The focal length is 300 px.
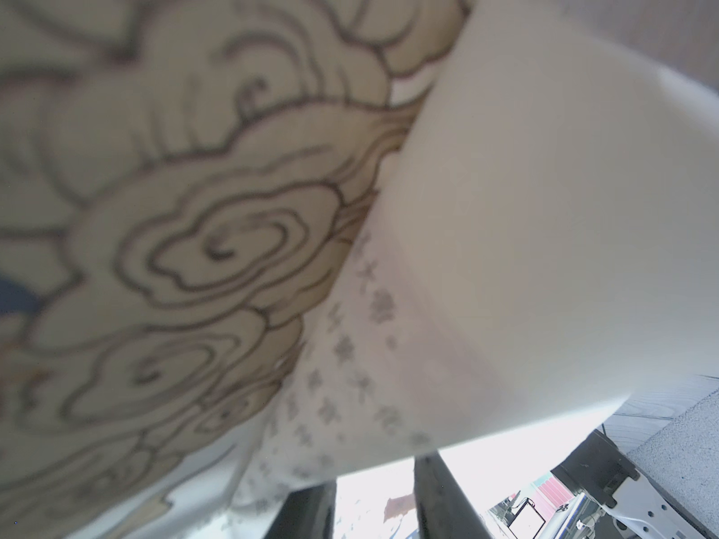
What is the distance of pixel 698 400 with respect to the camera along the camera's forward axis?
21.87 inches

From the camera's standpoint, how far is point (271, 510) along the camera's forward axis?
8.6 cm

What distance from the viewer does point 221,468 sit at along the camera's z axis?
0.084 meters

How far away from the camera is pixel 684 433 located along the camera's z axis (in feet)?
1.765

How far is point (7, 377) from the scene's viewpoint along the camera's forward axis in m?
0.045

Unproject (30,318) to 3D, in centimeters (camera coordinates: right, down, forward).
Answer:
(-4.8, 0.7, 4.4)

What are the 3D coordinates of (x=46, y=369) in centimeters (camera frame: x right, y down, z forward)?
(-5.0, 1.5, 4.8)

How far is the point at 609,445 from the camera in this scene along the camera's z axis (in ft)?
1.275

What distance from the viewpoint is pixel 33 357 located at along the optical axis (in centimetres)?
4.6

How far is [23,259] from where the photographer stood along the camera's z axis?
4.1 centimetres

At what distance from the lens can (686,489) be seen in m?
0.493
